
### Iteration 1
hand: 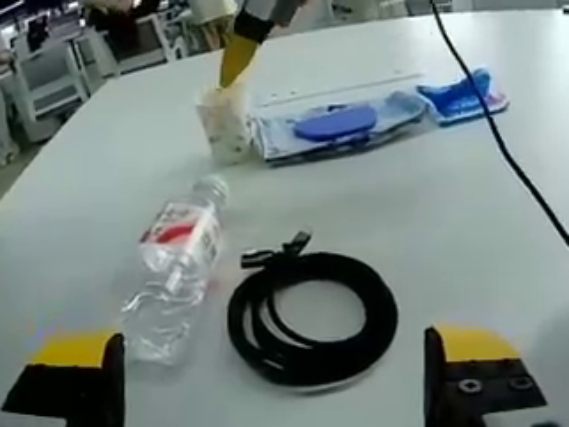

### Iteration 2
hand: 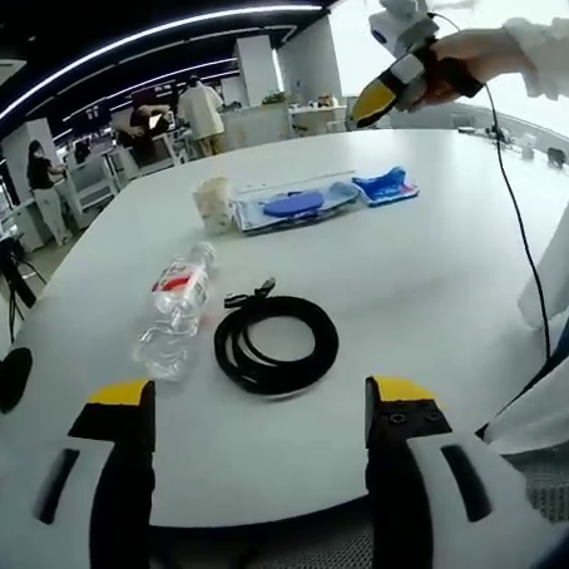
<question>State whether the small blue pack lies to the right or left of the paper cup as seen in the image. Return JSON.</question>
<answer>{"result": "right"}</answer>
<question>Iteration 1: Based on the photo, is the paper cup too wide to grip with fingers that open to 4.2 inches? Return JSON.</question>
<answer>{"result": false}</answer>
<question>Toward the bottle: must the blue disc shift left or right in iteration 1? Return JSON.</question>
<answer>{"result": "left"}</answer>
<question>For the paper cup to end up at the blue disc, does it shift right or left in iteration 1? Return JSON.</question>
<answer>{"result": "right"}</answer>
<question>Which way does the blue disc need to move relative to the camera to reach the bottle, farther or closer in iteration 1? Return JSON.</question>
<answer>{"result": "closer"}</answer>
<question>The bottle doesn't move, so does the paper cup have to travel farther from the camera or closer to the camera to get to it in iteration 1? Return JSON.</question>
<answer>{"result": "closer"}</answer>
